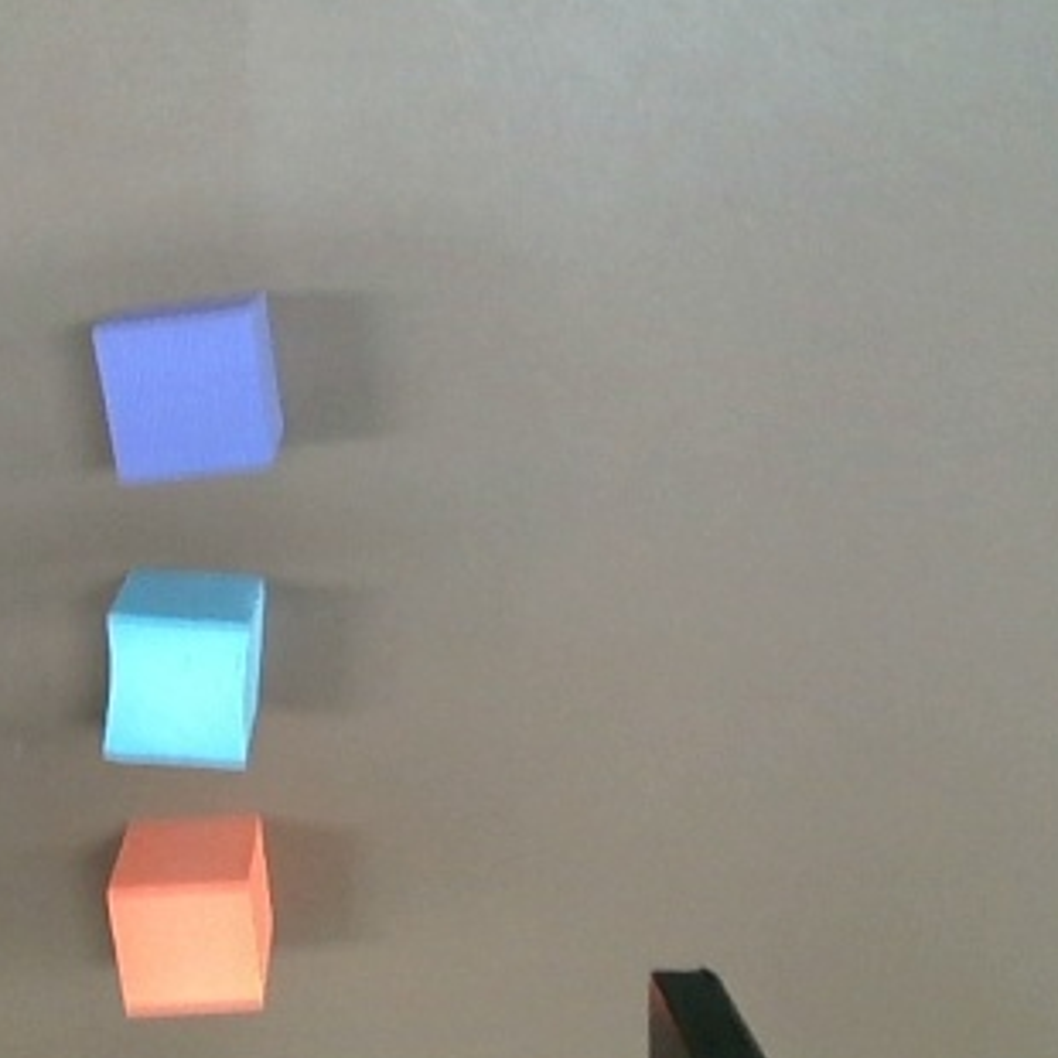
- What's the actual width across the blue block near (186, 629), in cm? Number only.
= 6
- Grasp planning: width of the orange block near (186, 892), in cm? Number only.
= 7
